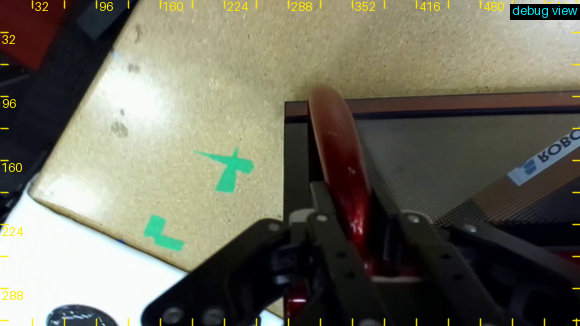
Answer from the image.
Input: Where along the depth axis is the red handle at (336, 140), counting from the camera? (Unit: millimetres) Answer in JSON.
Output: {"value_mm": 167}
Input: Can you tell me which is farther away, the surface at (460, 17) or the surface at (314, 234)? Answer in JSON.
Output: {"value": "surface at (460, 17)"}
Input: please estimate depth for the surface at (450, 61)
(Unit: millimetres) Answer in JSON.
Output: {"value_mm": 371}
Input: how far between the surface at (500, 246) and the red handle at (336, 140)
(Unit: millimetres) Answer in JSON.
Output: {"value_mm": 83}
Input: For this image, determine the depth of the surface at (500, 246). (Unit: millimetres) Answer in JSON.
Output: {"value_mm": 109}
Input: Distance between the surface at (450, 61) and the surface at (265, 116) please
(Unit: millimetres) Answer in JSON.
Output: {"value_mm": 217}
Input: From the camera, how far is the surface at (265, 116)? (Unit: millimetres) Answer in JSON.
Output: {"value_mm": 398}
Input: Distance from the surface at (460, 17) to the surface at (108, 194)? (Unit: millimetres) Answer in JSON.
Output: {"value_mm": 479}
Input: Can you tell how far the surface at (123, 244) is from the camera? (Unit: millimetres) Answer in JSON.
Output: {"value_mm": 490}
